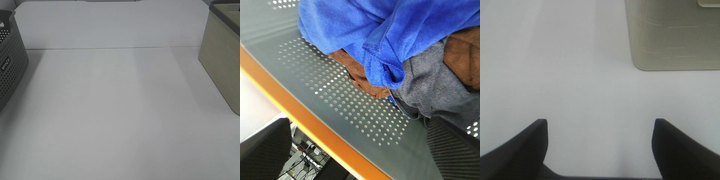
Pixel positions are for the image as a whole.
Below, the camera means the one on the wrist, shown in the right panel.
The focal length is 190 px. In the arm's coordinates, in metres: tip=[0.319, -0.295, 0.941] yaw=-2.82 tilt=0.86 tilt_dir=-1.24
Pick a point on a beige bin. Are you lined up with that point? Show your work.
Beige bin: pixel (671, 33)
Spot straight below the gripper: (596, 165)
Gap right in the picture: about 0.120 m
Gap up in the picture: about 0.191 m
Picture right, in the arm's axes = (cos(yaw), sin(yaw)) = (cos(-2.82), sin(-2.82)) = (-0.949, -0.316)
Picture up, in the arm's axes = (-sin(yaw), cos(yaw)) = (0.316, -0.949)
Move = gap right * picture right + gap up * picture up = 0.120 * (-0.949, -0.316) + 0.191 * (0.316, -0.949) = (-0.054, -0.219) m
Target = tip + move = (0.319, -0.295) + (-0.054, -0.219) = (0.265, -0.514) m
Distance to move = sqrt((-0.054)^2 + (-0.219)^2) = 0.226 m
Lined up (within 0.02 m)? 0.226 >= 0.02, so no
